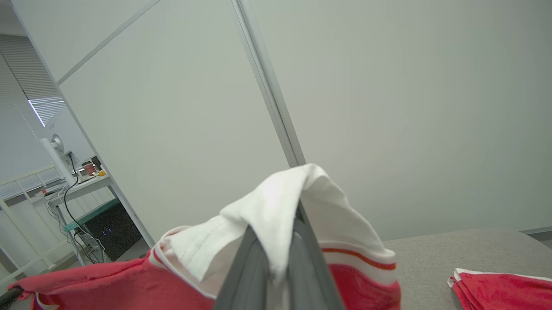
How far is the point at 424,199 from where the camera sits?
2.352 feet

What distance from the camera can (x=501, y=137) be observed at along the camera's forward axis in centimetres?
58.7

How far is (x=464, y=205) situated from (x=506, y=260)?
1.066ft

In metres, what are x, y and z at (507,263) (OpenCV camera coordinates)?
(0.467, 0.182, 0.400)

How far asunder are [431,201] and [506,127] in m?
0.297

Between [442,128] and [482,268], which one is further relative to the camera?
[442,128]

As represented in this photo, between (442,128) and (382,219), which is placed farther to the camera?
(382,219)

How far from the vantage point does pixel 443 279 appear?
40.4 cm

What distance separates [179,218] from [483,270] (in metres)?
1.060

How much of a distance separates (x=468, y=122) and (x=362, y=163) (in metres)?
0.311

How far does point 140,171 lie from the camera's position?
911 mm

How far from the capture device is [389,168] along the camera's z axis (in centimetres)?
71.3

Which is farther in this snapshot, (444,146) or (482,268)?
(444,146)

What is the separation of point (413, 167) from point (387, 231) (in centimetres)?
26.1

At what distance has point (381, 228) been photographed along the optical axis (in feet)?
2.610

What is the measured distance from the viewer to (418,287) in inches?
15.88

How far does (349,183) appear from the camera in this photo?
77.0cm

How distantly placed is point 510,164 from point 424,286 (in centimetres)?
53.3

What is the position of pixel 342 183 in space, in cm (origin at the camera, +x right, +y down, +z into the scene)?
(24.4, 3.7, 77.3)

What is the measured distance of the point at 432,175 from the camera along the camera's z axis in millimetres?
684

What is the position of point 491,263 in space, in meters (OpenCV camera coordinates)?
(0.441, 0.184, 0.411)
